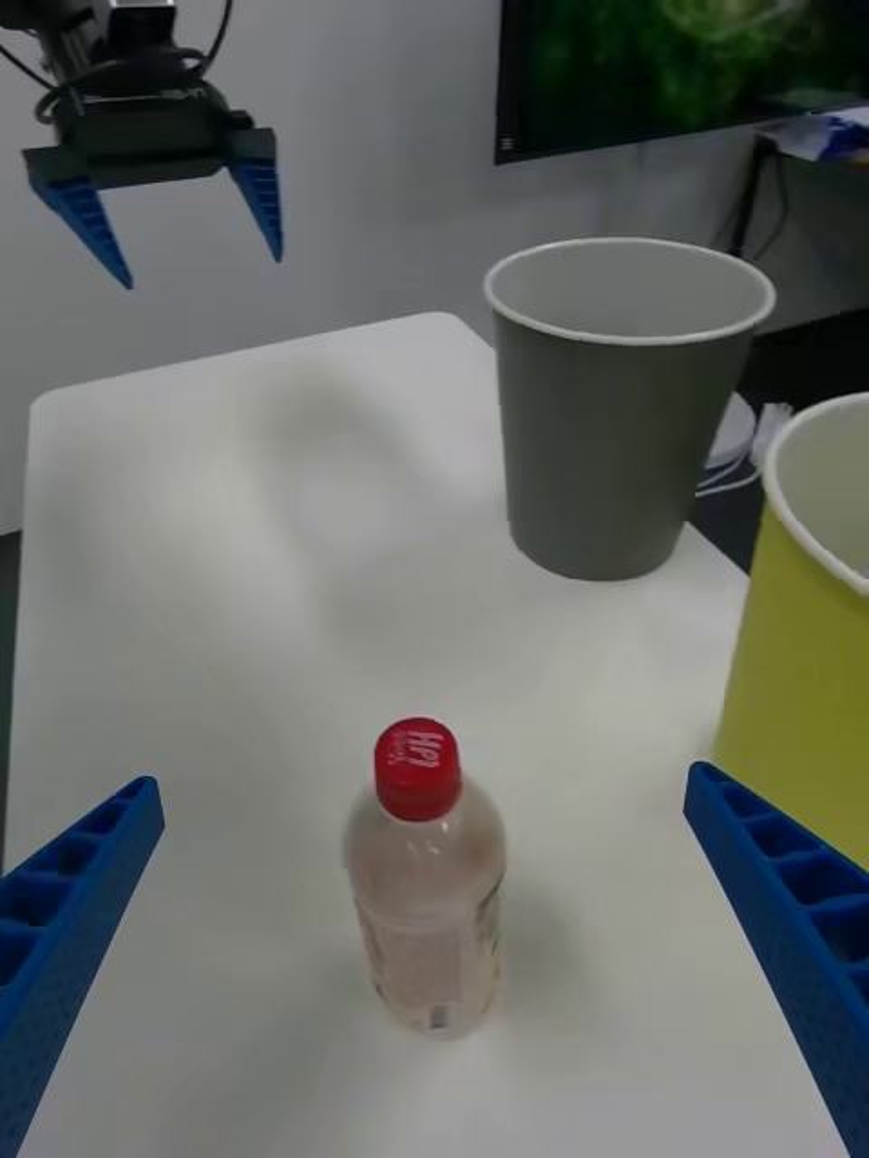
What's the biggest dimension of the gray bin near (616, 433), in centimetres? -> roughly 28.3 centimetres
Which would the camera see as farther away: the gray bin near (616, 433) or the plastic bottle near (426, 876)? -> the gray bin
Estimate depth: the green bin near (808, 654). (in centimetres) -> roughly 31.8 centimetres
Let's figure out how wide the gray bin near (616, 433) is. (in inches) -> roughly 6.8 inches
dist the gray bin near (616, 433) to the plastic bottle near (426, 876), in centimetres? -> roughly 35.4 centimetres
